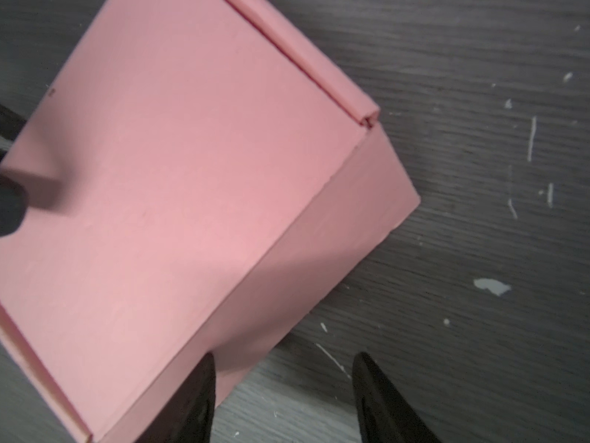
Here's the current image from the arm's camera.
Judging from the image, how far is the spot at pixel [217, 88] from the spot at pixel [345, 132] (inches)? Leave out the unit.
1.7
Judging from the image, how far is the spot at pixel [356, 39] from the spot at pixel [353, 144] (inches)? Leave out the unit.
2.8
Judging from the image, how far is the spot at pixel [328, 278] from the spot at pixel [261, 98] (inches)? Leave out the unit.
2.8
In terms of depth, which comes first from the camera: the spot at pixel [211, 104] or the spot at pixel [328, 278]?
spot at pixel [211, 104]
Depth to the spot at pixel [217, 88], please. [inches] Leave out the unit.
3.1
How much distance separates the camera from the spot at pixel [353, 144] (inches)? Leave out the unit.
2.8
